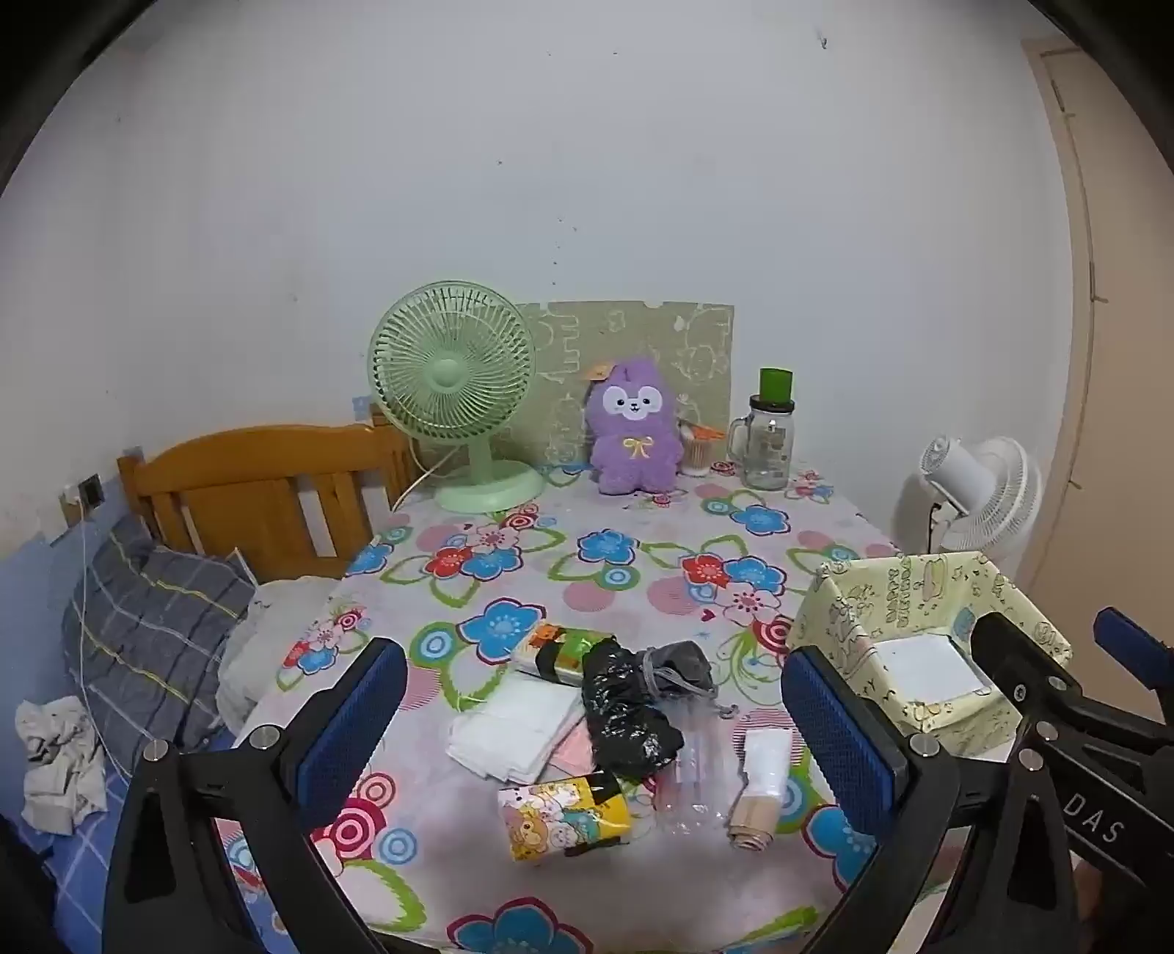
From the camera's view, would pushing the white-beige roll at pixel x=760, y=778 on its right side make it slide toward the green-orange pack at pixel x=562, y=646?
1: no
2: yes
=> 2
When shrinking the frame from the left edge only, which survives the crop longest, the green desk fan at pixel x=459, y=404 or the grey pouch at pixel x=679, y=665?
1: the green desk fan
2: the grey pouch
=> 2
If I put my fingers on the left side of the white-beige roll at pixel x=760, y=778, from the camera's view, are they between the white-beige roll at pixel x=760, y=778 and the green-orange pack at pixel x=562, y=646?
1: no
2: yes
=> 2
